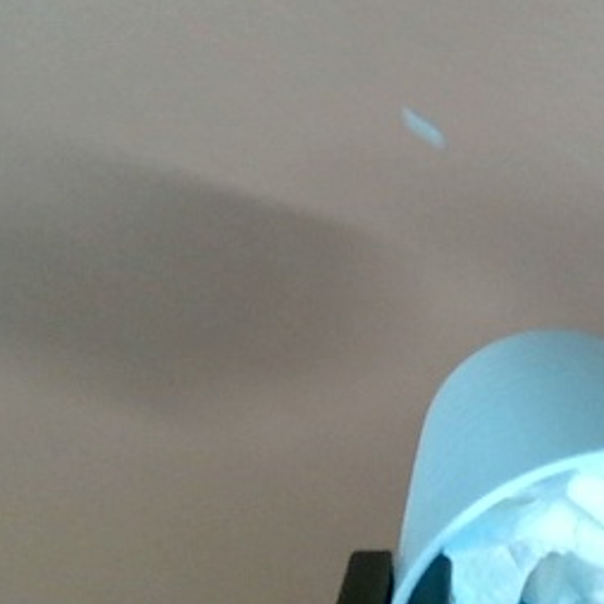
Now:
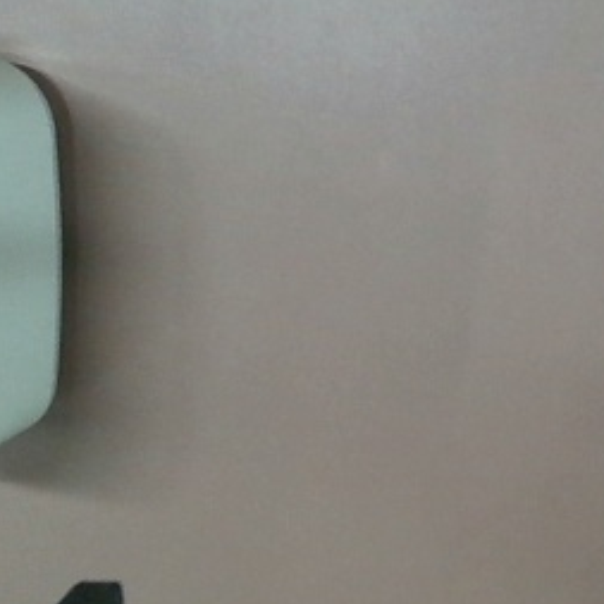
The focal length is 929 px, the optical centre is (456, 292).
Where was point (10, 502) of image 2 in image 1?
out of view
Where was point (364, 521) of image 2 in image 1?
out of view
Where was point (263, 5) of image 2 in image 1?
out of view
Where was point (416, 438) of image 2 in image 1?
out of view
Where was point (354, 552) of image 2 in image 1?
out of view
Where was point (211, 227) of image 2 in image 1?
out of view
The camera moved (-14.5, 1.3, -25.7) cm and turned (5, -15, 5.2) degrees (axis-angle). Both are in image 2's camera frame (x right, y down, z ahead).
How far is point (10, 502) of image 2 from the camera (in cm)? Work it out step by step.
Match in image 1: out of view, so can't triangulate
Depth: about 65.8 cm
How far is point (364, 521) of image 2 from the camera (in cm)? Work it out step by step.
Match in image 1: out of view, so can't triangulate
Depth: about 62.6 cm
